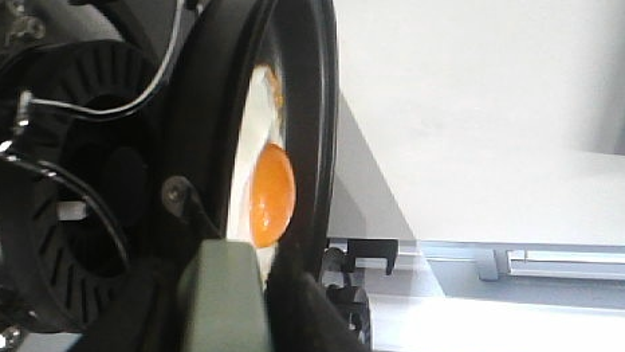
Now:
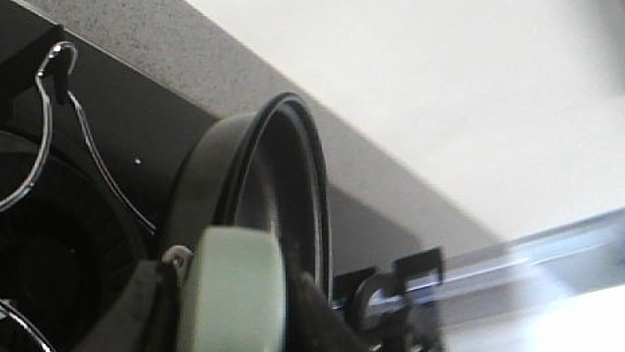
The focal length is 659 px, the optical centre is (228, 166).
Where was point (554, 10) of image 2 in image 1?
[583, 58]
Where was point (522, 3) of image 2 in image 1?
[561, 42]
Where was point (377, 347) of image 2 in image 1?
hidden
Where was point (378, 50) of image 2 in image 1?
[412, 37]
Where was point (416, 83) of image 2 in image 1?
[425, 80]
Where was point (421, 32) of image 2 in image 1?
[459, 35]
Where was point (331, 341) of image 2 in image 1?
on the gripper
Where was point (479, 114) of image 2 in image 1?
[461, 126]
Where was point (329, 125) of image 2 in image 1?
hidden
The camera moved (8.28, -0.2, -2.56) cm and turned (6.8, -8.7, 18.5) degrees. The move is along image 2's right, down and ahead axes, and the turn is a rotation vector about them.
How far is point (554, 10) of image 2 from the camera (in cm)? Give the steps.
Match in image 1: (583, 58)
Lens distortion: small
Without the rotation = (583, 58) rotated by (-6.8, 8.7, -18.5) degrees = (666, -1)
Shift in x = 666 - 554 = 112 px
Pixels from centre = 666 - 228 = 438 px
Depth = (focal length * move right - pixels from centre * move ahead) / shift = (659 * 8.28 - 438 * (-2.56)) / 112 = (5456.52 - (-1121.28)) / 112 = 6577.8 / 112 = 58.7 cm
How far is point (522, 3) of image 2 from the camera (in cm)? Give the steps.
Match in image 1: (561, 42)
Lens distortion: small
Without the rotation = (561, 42) rotated by (-6.8, 8.7, -18.5) degrees = (636, -8)
Shift in x = 636 - 522 = 114 px
Pixels from centre = 636 - 228 = 408 px
Depth = (focal length * move right - pixels from centre * move ahead) / shift = (659 * 8.28 - 408 * (-2.56)) / 114 = (5456.52 - (-1044.48)) / 114 = 6501 / 114 = 57.0 cm
